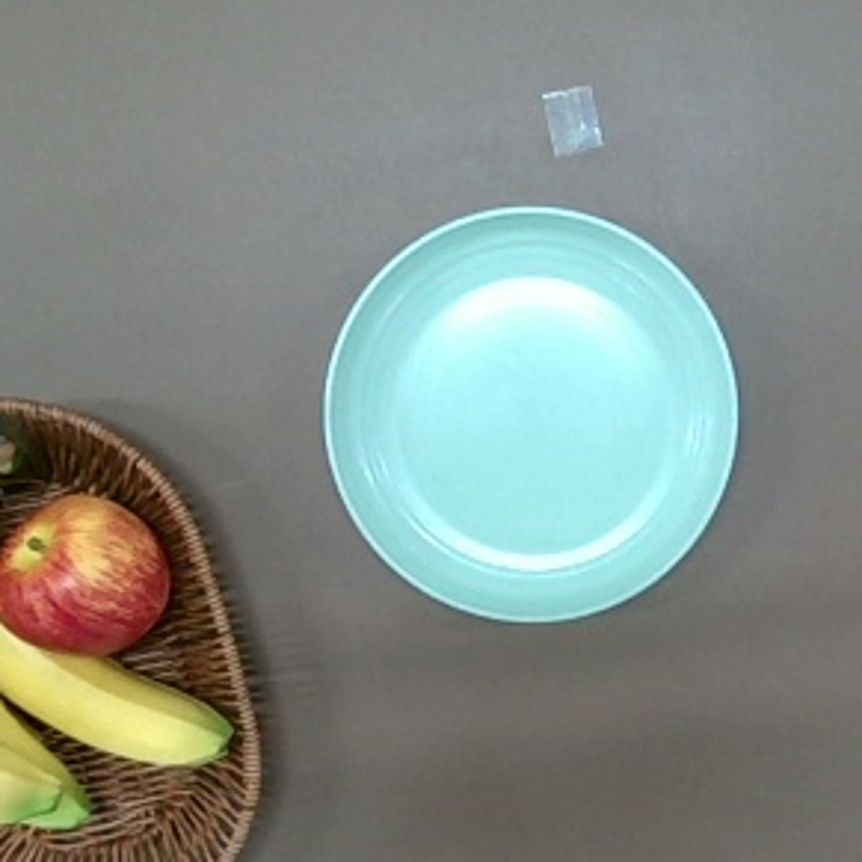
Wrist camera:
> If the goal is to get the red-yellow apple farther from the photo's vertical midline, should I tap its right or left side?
right
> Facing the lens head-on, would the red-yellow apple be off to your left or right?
right
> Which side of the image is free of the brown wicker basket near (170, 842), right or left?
right
